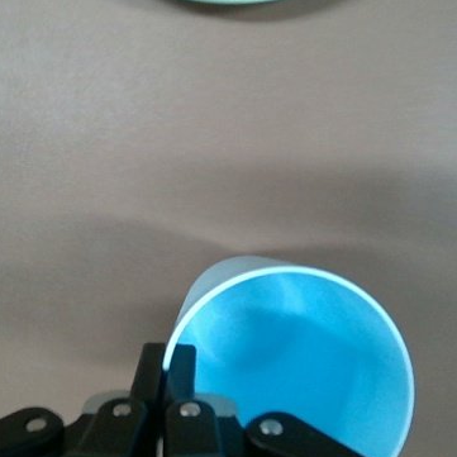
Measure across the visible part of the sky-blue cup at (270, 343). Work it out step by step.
Physical size ≈ 7.2 cm
Endpoints: (179, 315), (414, 388)
Size in pixels = √((414 - 179)² + (388 - 315)²) = 246 px
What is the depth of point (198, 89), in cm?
23.5
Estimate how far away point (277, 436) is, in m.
0.107
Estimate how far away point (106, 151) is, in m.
0.241
